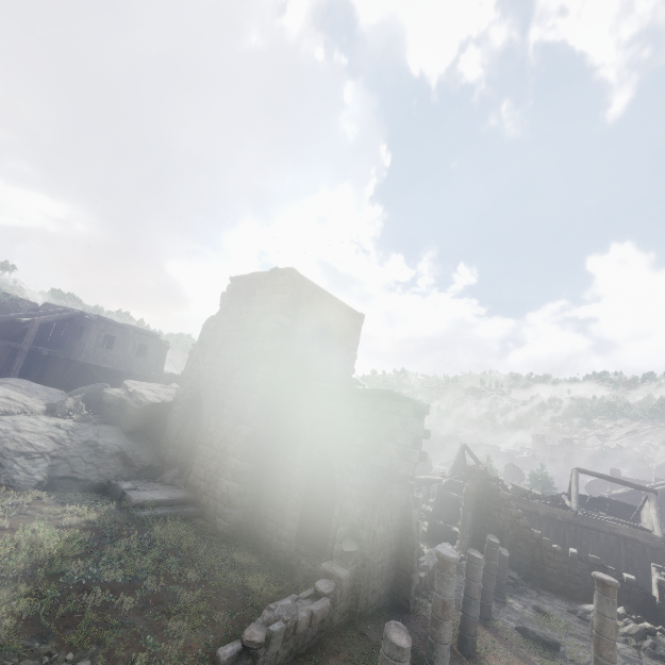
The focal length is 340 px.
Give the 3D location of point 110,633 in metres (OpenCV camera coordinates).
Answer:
(-4.24, 5.76, 6.43)

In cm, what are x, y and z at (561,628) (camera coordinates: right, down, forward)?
(985, 1280, 1460)

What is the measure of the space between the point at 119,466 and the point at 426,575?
1417 centimetres

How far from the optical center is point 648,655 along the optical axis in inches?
549

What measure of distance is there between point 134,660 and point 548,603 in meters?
20.0

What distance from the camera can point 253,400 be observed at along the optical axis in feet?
43.3

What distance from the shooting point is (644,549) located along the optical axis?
22214 millimetres

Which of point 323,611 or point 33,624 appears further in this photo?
point 323,611

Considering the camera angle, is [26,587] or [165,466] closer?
[26,587]

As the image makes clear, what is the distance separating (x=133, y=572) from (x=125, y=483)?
568cm

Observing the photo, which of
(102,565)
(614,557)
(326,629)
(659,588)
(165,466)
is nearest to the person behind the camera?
(102,565)

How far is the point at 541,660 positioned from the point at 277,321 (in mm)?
15202

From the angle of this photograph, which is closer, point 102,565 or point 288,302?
point 102,565

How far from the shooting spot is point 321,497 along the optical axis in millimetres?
15036

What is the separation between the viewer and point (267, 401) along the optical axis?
13.5 metres

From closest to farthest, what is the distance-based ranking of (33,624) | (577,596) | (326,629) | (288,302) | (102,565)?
(33,624) < (102,565) < (326,629) < (288,302) < (577,596)

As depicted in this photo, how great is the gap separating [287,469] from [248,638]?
19.2ft

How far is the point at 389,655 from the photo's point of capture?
232 inches

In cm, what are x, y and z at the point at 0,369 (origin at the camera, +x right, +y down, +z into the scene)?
(-2143, 247, 2190)

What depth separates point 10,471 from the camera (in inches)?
432

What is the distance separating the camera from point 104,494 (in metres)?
12.7

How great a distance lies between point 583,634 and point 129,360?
2923 cm

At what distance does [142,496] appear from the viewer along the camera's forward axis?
476 inches
